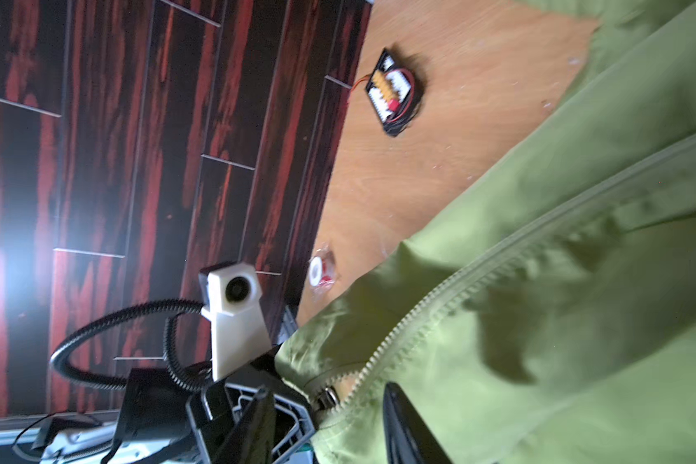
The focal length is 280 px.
(1) Figure out the distance from the fingertips to the zipper at (x=331, y=406). (Unit: cm)
Solution: 7.5
